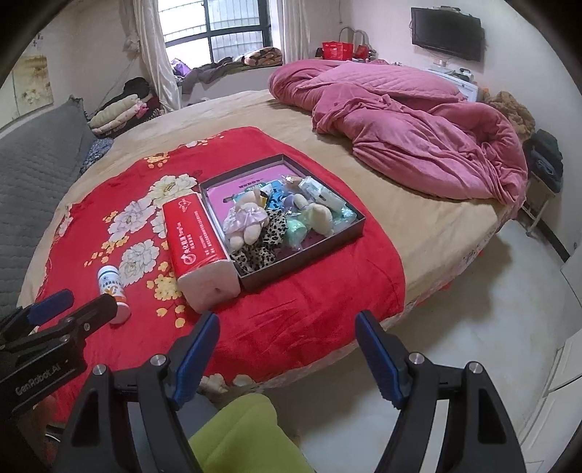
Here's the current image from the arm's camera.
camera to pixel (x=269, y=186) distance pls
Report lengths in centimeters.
43.7 cm.

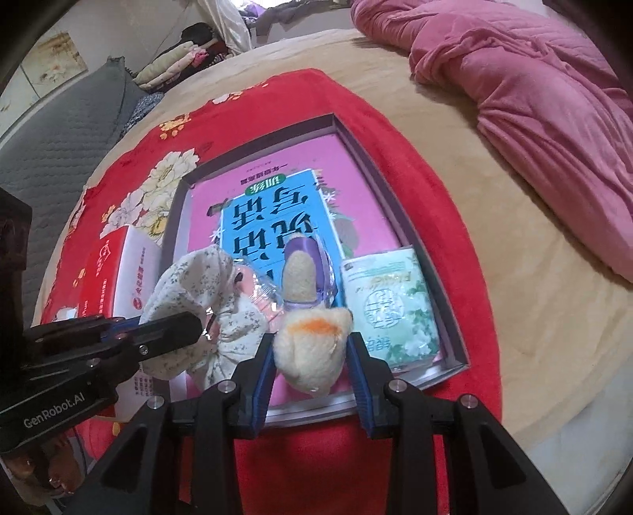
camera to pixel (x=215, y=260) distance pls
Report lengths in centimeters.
15.1 cm.

